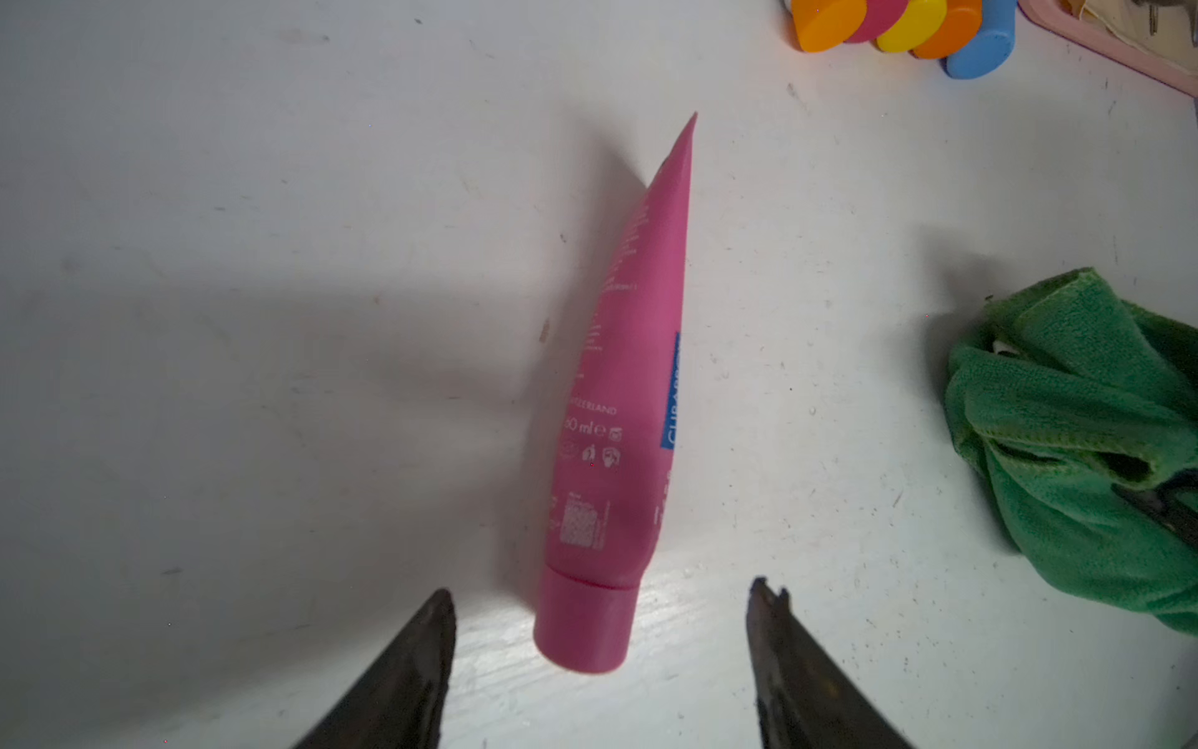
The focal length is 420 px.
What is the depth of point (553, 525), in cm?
12.5
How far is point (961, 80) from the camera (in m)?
0.250
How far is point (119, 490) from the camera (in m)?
0.100
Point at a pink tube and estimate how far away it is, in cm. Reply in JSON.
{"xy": [618, 430], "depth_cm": 12.4}
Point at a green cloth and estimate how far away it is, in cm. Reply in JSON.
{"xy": [1075, 412], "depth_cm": 17.8}
